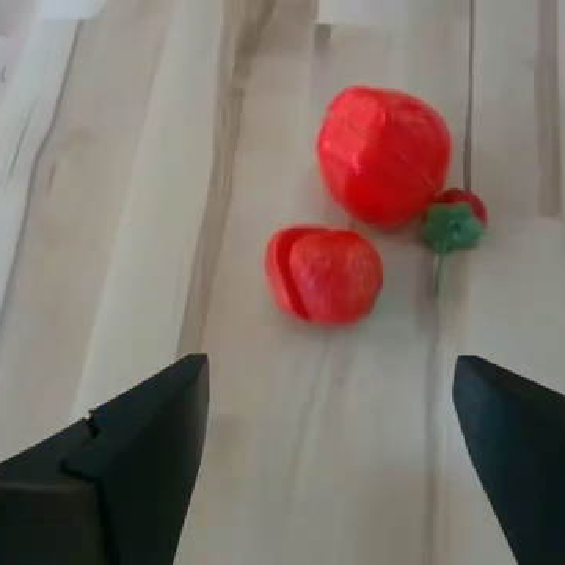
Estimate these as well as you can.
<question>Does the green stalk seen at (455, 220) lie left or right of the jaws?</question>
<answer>right</answer>
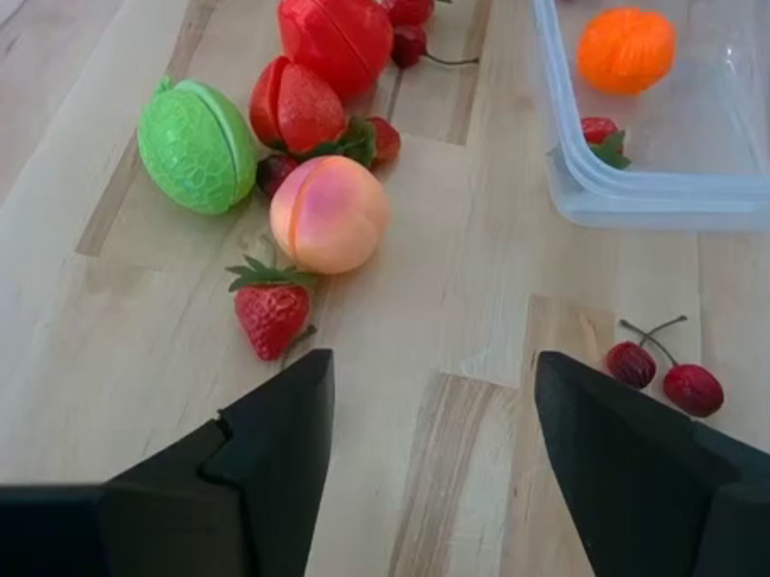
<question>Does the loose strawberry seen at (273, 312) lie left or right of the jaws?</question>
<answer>left</answer>
